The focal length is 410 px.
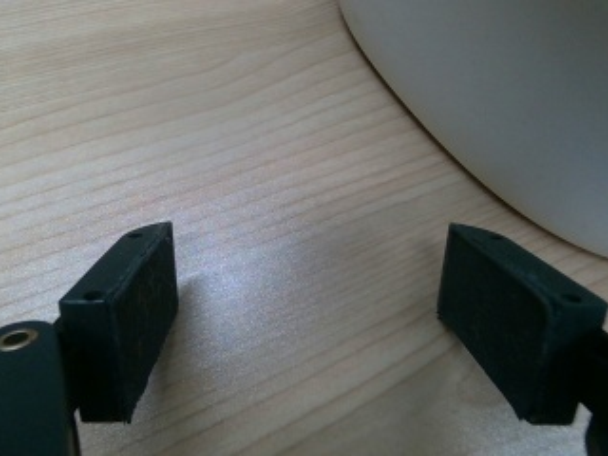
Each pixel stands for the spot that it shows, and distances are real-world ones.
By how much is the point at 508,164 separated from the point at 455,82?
2.6cm

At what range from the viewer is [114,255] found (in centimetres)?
7.4

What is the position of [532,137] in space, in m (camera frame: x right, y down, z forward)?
(0.055, -0.022, 0.104)

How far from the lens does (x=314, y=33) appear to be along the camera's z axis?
160 mm

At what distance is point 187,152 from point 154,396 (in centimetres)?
7.2

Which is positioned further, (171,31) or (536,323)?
(171,31)

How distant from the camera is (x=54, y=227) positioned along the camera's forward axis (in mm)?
111

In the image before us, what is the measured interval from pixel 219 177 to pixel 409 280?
62 millimetres

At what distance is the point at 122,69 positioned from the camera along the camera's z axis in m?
0.143

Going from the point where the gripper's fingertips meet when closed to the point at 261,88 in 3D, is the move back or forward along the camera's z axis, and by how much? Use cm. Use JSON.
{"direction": "forward", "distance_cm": 3.0}

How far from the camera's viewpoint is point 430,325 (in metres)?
0.106

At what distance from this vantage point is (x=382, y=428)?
3.68 inches

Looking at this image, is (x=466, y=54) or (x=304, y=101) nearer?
(x=466, y=54)

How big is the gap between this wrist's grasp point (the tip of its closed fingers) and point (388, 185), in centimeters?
3.5

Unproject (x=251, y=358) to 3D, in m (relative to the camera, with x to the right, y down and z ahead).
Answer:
(-0.013, 0.031, 0.098)

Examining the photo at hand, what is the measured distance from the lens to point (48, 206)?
0.373ft

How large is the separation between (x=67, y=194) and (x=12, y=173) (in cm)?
2.0

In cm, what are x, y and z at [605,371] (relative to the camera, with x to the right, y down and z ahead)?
(4.5, 2.2, 6.6)

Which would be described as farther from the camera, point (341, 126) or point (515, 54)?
point (341, 126)

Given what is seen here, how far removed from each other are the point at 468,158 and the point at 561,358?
0.071 m

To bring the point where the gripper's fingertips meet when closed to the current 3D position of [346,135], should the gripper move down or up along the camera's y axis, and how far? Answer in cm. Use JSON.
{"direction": "up", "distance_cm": 3.8}

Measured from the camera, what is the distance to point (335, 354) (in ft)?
0.331

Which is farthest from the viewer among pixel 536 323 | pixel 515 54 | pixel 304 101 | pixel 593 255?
pixel 304 101

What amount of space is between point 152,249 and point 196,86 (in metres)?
0.085

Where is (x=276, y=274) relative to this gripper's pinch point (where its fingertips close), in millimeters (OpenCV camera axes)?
(-7, 5, -4)

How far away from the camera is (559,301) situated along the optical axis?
0.067m

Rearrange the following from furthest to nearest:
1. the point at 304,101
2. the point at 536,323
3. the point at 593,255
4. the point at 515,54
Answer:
the point at 304,101, the point at 593,255, the point at 515,54, the point at 536,323
